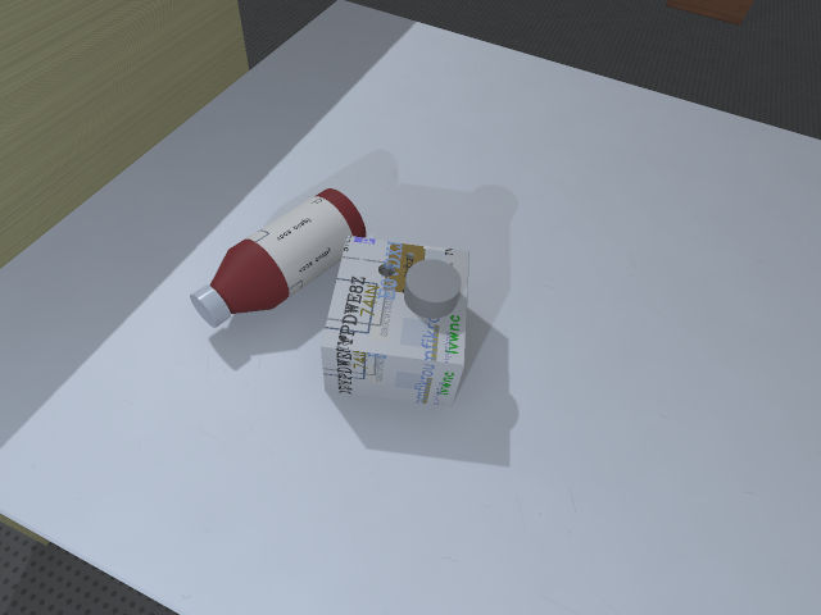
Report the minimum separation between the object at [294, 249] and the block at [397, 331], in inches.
0.5 inches.

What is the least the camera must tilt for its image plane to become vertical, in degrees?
53 degrees.

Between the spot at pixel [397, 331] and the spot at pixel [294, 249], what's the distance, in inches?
4.4 inches.

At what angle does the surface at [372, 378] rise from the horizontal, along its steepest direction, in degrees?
90 degrees.

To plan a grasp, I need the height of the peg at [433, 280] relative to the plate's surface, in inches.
0.7 inches.

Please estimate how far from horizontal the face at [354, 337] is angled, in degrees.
0 degrees.

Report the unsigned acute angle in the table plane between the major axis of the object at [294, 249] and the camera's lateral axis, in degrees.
48 degrees.

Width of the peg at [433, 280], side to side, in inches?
1.5 inches.

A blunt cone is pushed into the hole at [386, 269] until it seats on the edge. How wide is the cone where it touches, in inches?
0.5 inches.

